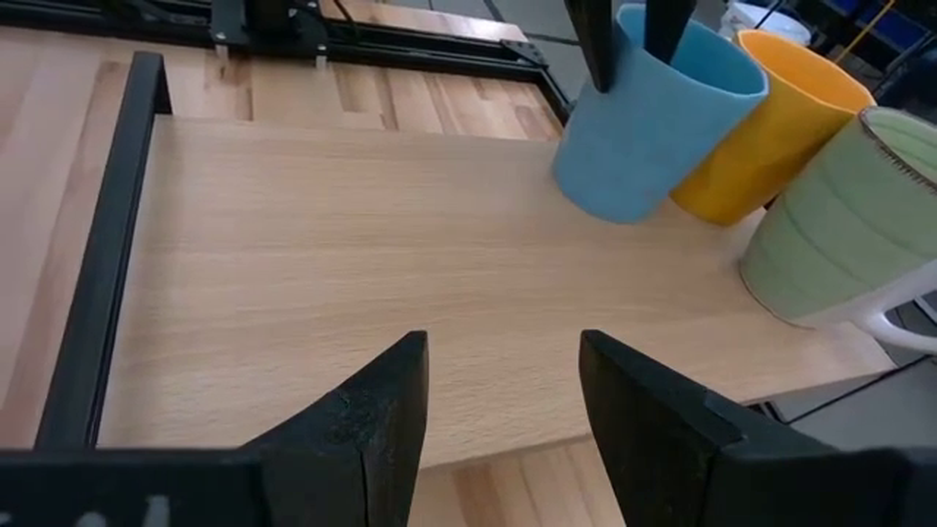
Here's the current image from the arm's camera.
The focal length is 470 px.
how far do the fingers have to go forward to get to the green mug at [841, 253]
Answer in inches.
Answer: Approximately 5.0 in
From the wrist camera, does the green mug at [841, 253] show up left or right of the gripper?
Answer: Right
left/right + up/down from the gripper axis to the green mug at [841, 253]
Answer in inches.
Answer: Right: 7.0 in, down: 0.8 in
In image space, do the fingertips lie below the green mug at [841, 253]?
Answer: Yes
